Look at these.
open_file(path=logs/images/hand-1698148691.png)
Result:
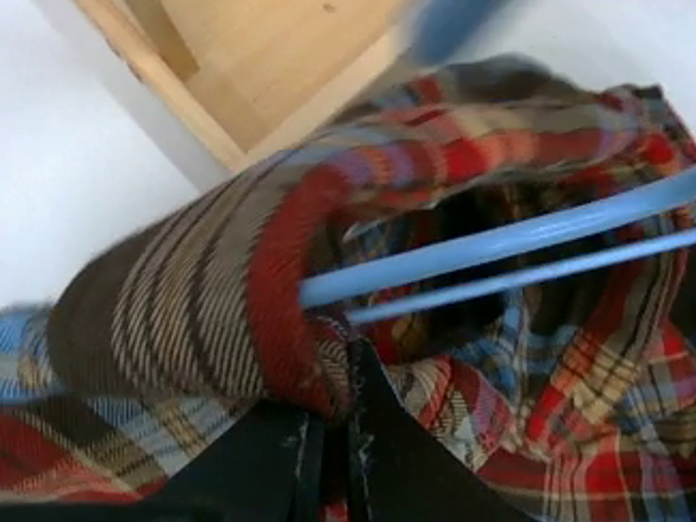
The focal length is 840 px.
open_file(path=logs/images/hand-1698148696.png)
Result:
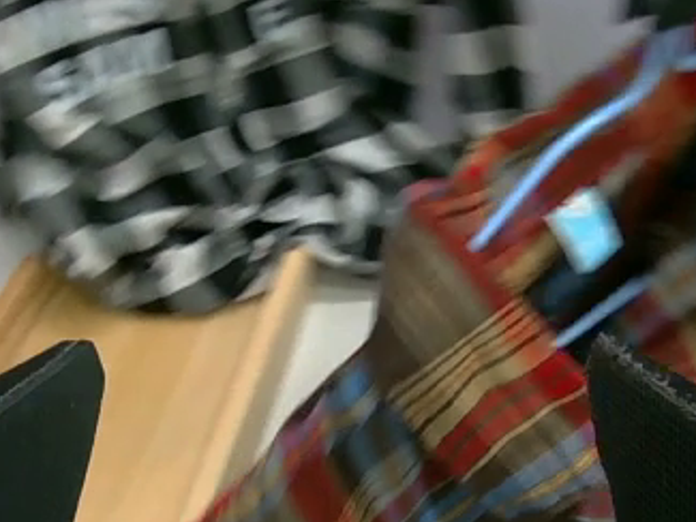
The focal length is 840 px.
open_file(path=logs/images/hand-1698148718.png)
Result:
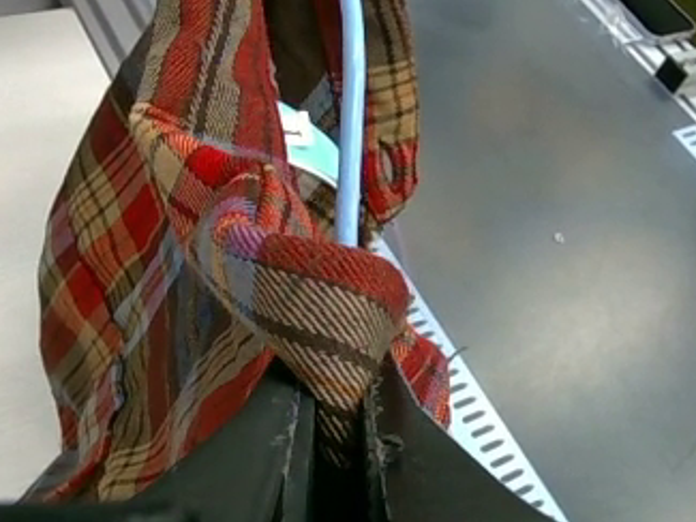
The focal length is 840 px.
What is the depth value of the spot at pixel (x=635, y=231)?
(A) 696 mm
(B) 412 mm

(A)

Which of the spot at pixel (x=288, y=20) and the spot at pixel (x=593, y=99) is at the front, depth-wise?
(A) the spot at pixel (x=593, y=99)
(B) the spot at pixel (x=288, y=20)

(B)

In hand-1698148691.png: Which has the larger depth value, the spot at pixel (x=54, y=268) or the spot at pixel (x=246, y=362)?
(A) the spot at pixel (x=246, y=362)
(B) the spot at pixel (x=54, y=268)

(B)

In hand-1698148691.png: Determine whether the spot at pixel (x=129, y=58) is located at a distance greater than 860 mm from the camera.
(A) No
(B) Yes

(A)

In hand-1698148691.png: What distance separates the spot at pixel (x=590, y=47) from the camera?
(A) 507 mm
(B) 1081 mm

(A)

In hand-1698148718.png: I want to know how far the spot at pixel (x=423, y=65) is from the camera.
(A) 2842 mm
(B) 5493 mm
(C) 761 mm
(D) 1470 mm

(C)

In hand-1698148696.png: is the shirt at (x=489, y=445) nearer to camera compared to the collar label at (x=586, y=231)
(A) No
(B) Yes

(B)

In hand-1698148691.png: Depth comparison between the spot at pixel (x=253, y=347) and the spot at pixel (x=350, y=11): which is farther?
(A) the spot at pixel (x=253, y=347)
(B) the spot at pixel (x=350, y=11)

(B)

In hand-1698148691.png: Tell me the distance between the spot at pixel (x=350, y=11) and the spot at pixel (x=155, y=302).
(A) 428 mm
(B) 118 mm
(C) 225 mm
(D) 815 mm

(A)

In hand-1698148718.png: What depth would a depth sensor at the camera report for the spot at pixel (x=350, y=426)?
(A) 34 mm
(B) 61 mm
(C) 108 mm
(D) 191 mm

(C)

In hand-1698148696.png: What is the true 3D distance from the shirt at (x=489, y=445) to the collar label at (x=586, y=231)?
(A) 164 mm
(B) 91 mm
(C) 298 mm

(B)

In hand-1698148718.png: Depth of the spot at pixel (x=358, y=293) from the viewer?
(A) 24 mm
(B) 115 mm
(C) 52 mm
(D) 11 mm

(B)

